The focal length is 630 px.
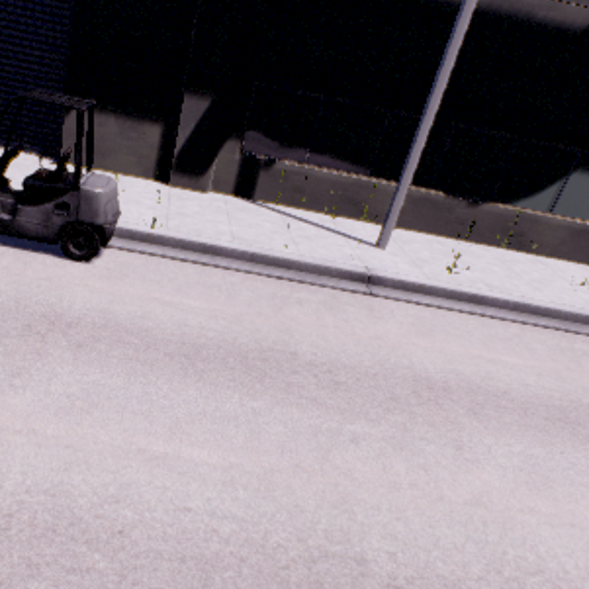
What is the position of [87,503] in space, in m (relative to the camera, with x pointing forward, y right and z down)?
(4.75, -1.69, 1.72)

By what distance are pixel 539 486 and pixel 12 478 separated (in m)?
5.48

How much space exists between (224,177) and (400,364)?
7.41 metres

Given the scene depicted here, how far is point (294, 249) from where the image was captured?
1221 cm

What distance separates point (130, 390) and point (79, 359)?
0.81 meters

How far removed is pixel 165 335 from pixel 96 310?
104 cm

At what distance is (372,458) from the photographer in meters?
6.66

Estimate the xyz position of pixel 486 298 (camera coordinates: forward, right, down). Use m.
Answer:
(12.49, 3.40, 0.19)

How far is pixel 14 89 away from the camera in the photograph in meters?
13.6

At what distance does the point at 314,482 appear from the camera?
19.6 feet

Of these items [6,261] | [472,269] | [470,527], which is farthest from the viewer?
[472,269]

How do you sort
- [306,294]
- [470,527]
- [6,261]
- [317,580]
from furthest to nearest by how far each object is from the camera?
1. [306,294]
2. [6,261]
3. [470,527]
4. [317,580]

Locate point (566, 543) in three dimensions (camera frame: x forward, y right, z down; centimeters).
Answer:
(625, 254, 241)

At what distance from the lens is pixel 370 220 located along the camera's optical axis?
1577 centimetres

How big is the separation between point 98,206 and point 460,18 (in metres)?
7.26

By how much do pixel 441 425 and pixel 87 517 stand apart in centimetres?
463

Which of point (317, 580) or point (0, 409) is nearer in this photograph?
point (317, 580)

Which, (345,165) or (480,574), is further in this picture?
(345,165)

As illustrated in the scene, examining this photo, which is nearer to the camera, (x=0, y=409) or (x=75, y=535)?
(x=75, y=535)

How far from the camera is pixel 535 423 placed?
855cm

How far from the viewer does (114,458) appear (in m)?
5.40

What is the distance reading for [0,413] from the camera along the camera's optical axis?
18.1ft

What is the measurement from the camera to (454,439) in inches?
298
